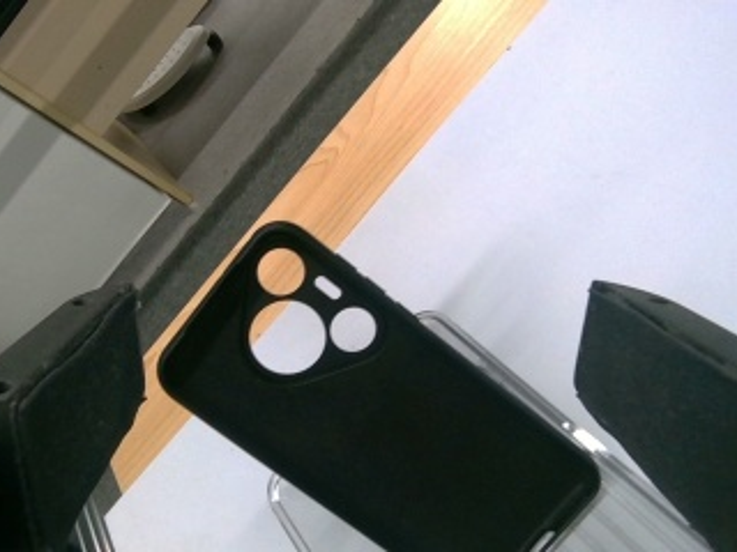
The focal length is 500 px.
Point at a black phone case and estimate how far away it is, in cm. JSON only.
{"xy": [390, 431], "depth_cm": 19.4}
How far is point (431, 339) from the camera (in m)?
0.189
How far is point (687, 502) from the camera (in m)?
0.072
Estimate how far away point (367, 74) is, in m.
1.279
